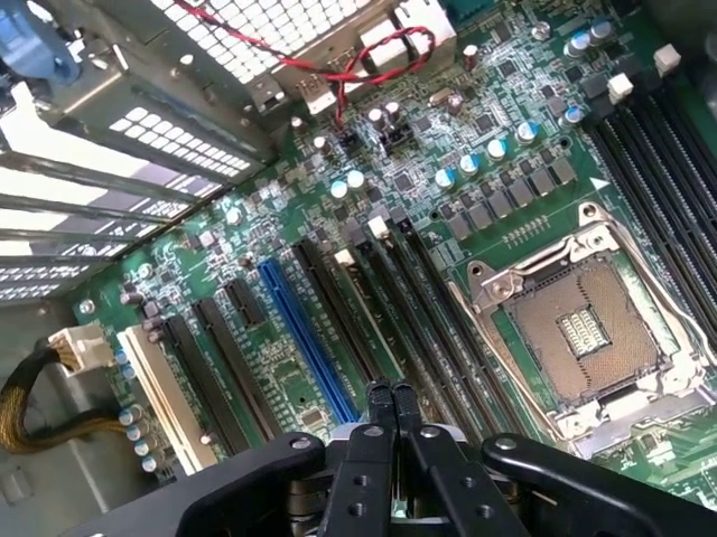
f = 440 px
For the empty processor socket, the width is 4.8 centimetres.
